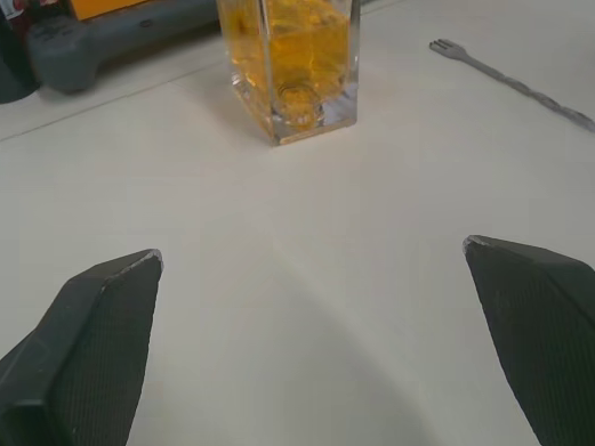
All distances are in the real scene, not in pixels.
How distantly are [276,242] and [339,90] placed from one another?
102 mm

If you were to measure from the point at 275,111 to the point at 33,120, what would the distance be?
0.17 m

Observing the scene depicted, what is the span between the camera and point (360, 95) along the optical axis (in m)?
0.28

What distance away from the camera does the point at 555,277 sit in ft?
0.25

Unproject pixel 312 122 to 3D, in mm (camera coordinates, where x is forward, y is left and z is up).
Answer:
(248, -8, 55)

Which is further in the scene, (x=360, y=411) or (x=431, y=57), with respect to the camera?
(x=431, y=57)

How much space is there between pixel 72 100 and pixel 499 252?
0.30 meters

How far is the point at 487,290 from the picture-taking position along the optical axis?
0.09 metres

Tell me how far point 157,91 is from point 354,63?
14.4 cm

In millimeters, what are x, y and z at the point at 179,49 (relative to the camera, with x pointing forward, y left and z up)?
(353, 94, 139)

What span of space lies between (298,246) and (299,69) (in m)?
0.10

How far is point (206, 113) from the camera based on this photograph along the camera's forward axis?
27.7cm

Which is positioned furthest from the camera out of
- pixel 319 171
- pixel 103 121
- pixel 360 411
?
pixel 103 121

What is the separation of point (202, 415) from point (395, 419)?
0.06m

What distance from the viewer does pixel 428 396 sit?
134 mm

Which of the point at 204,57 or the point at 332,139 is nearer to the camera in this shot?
the point at 332,139

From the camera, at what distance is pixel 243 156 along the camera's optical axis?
0.24 metres

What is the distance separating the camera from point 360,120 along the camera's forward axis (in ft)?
0.85

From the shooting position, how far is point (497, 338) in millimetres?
90

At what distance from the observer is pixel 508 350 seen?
0.281ft

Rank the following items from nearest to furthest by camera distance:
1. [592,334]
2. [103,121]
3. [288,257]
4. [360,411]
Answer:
1. [592,334]
2. [360,411]
3. [288,257]
4. [103,121]

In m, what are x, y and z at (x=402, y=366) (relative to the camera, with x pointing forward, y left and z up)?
(0.143, -0.033, -0.045)

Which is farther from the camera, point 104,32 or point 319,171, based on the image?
point 104,32
